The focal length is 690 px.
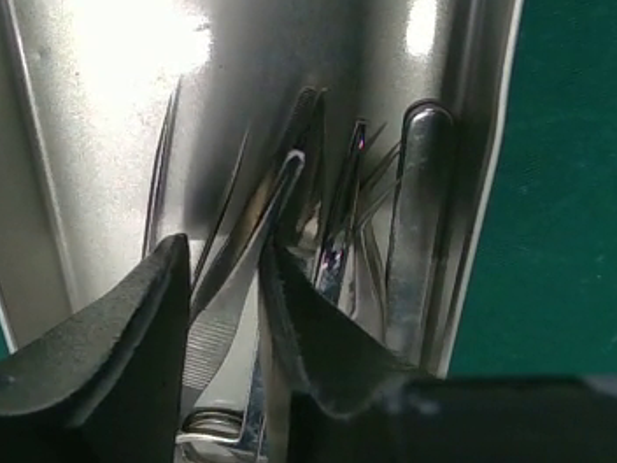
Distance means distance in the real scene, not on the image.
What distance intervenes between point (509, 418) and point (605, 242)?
0.125m

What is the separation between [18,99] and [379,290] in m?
0.088

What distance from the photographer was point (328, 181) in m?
0.142

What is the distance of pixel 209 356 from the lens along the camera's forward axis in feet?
0.566

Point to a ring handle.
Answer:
(211, 439)

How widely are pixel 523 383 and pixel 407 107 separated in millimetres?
101

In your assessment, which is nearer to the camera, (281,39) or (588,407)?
(588,407)

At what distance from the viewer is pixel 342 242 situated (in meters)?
0.150

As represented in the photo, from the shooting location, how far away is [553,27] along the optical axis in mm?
120

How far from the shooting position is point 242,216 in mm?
148

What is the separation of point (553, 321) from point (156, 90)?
102mm

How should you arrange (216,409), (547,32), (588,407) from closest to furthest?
1. (588,407)
2. (547,32)
3. (216,409)

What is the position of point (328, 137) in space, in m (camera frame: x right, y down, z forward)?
(0.004, -0.019, 0.136)

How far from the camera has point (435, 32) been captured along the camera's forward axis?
122 millimetres

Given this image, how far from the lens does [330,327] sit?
0.313 ft

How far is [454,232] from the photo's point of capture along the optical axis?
14.6 centimetres

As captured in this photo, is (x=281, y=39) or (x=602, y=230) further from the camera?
(x=602, y=230)

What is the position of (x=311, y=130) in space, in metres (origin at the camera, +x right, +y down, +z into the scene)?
(0.000, -0.020, 0.134)
